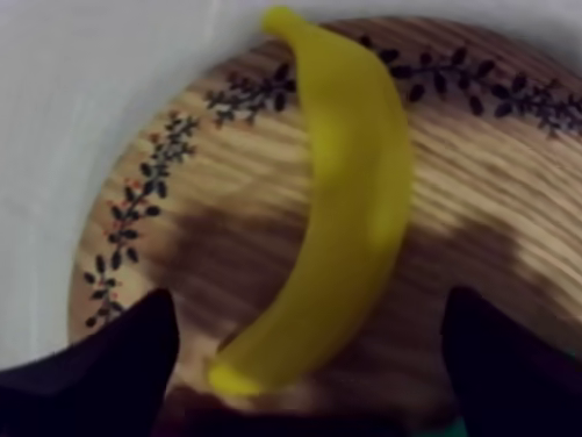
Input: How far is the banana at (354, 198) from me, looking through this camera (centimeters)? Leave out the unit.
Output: 13.6
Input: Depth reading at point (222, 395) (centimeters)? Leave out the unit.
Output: 19.3
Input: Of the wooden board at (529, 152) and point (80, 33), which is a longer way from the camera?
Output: point (80, 33)
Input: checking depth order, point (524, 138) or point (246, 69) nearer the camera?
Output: point (524, 138)
